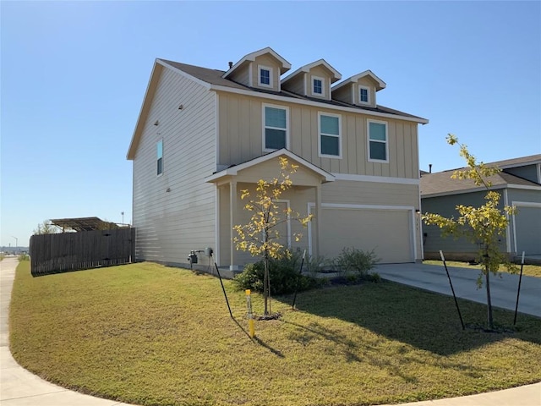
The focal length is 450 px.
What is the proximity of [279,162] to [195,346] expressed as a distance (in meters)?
7.48

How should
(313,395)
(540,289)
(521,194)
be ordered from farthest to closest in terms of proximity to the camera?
1. (521,194)
2. (540,289)
3. (313,395)

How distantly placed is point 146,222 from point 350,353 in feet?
53.9

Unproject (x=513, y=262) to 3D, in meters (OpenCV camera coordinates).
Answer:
(9.89, 2.42, 18.45)

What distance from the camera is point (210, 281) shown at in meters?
12.5

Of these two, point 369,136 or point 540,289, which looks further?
point 369,136

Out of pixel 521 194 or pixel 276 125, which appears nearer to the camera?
pixel 276 125

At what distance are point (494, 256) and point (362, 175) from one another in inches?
359

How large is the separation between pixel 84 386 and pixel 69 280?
1133 cm

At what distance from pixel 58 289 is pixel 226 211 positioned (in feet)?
18.2

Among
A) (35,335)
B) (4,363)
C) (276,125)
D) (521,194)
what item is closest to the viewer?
(4,363)

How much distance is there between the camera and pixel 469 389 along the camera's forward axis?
5504mm

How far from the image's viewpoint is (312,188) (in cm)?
1578

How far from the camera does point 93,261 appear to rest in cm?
2202

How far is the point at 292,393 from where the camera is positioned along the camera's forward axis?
537cm

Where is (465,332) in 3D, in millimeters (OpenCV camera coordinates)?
(3349, 2230, 7797)

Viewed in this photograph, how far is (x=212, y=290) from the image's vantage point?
11.2 m

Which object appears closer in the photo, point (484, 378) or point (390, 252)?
point (484, 378)

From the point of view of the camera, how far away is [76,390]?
572 cm

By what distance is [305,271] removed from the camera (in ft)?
40.4

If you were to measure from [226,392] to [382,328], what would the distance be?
3497mm

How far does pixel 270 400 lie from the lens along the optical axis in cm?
518

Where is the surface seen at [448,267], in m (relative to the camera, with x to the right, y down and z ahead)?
(6.53, 2.37, 16.66)
